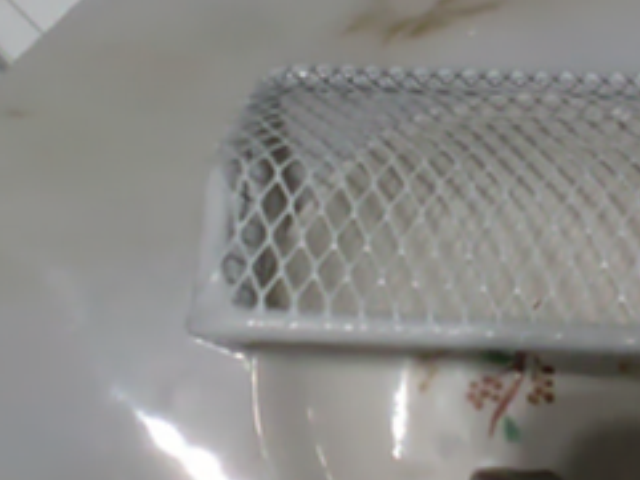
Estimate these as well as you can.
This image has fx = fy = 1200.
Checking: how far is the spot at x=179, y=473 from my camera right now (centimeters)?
Roughly 23.6 centimeters.

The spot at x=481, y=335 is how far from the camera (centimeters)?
Roughly 17.1 centimeters.

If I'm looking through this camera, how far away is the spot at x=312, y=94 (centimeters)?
Roughly 23.2 centimeters.

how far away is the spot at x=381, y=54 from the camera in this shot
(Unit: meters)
Roughly 0.247 meters.

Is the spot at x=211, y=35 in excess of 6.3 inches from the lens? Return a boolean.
True

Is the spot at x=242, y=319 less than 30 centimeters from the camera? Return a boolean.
True

